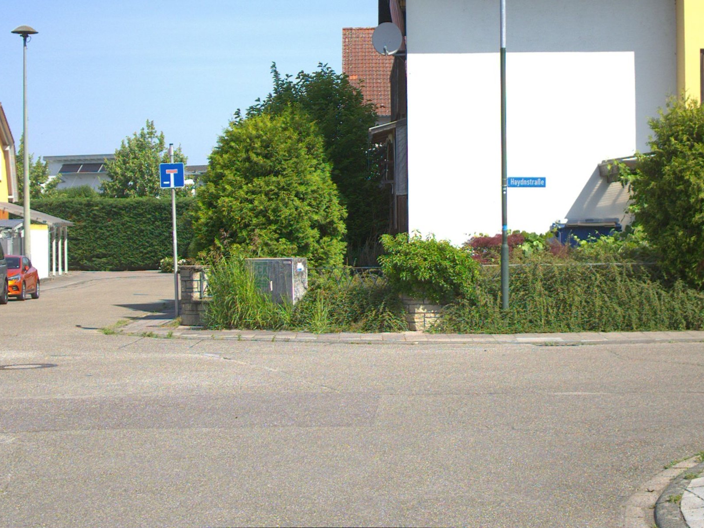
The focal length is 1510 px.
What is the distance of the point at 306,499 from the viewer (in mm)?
8640

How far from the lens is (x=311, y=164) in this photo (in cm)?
2923

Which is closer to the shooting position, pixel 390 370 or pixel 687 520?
pixel 687 520

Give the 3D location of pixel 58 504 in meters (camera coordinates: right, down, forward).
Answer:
(-1.64, 1.33, 8.38)

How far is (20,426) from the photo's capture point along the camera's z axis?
11806mm

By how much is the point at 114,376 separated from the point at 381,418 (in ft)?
15.4

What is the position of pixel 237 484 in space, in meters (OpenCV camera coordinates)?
(-0.70, 1.33, 9.16)

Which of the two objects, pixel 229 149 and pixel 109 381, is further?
pixel 229 149

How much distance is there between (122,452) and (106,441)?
2.02 feet

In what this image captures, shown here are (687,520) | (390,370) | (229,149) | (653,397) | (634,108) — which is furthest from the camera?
(229,149)

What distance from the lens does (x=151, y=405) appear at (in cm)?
1300

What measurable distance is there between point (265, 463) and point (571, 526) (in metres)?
2.62

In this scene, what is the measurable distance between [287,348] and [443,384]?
555 cm

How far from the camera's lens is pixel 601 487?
9114mm

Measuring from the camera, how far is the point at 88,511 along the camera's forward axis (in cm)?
823

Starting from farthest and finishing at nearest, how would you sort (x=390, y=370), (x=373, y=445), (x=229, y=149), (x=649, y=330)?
(x=229, y=149)
(x=649, y=330)
(x=390, y=370)
(x=373, y=445)

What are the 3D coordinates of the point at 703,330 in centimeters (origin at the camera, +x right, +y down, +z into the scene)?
(503, 94, 2171)

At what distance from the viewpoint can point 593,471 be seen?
961 centimetres

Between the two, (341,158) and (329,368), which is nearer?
(329,368)

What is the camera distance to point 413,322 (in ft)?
72.2

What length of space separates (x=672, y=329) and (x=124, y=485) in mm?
13851

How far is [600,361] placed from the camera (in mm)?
17157

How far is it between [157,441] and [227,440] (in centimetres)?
50
